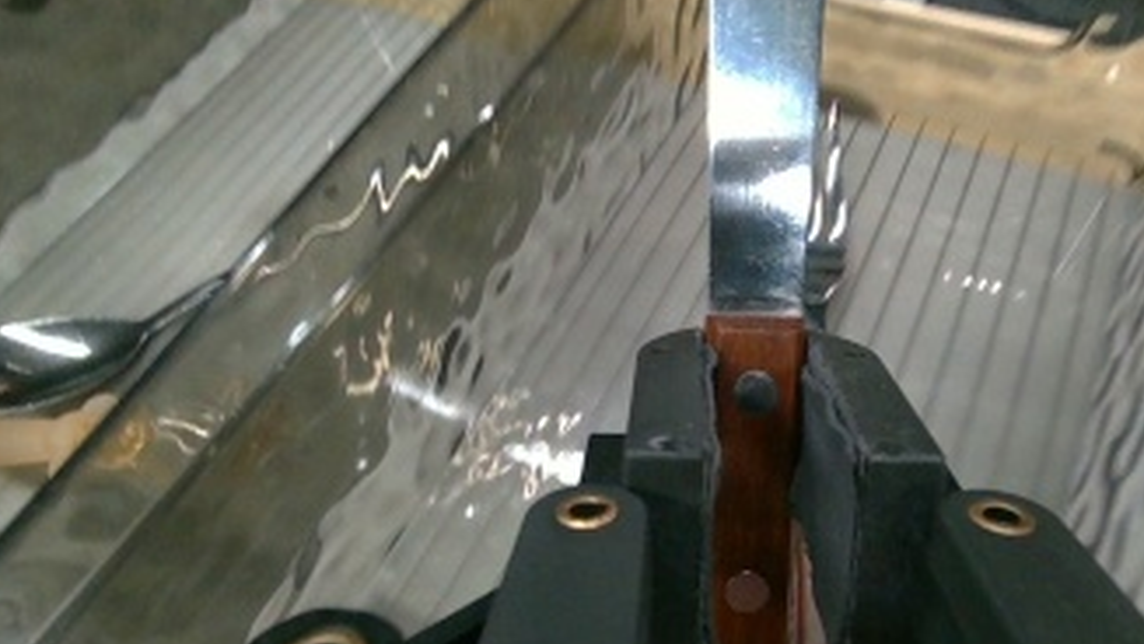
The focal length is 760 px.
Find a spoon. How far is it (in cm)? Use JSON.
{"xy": [29, 365], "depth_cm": 21.1}
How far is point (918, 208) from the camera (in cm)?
24.0
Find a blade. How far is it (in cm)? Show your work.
Location: (750, 173)
Edge pixels: (707, 113), (816, 115)
Size in the image = sqrt((816 - 707)^2 + (115 - 113)^2) = 109 px
Physical size: about 1.2 cm
Distance from the camera = focal length * physical size / size in the image = 760 * 1.2 / 109 = 8.4 cm
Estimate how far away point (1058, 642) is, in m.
0.053
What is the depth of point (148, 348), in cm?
23.1
